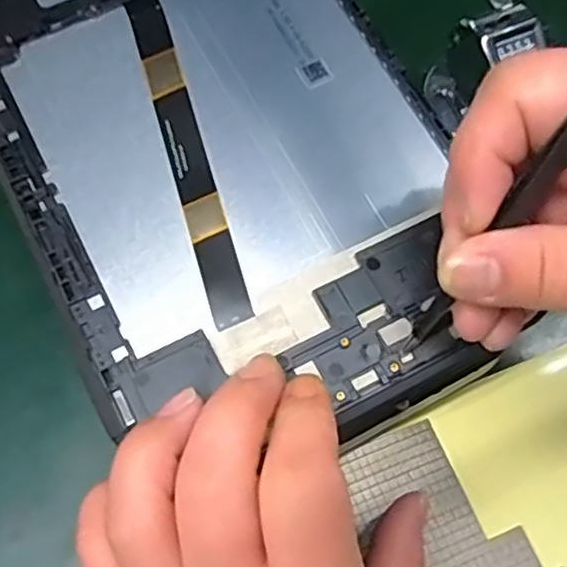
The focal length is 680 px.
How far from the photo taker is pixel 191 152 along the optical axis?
0.252 meters

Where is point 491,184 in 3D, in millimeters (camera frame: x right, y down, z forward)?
(56, -26, 185)

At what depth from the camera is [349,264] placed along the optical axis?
0.237 metres

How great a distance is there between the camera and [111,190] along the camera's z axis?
0.245 metres

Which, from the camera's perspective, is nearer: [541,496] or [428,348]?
[428,348]

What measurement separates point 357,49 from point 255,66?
40mm

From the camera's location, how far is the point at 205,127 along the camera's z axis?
0.256 meters

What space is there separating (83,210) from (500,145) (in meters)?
0.142

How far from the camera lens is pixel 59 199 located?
24.4cm

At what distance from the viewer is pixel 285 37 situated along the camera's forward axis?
27.2cm

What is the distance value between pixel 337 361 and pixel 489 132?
85 millimetres

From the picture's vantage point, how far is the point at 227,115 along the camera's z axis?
258 millimetres

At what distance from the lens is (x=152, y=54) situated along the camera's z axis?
0.268 meters

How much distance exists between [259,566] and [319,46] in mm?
192

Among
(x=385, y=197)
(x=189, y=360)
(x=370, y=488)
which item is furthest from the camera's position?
(x=370, y=488)

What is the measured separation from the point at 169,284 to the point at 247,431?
6.5 cm

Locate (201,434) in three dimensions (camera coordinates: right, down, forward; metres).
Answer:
(-0.023, 0.043, 0.191)

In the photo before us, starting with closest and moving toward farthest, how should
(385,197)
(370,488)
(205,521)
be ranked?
1. (205,521)
2. (385,197)
3. (370,488)

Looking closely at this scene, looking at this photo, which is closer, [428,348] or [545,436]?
[428,348]

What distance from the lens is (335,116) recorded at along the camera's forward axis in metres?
0.259

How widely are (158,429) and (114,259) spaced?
2.63 inches

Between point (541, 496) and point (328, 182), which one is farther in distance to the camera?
point (541, 496)

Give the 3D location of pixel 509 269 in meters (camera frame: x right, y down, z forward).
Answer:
(0.061, -0.004, 0.185)
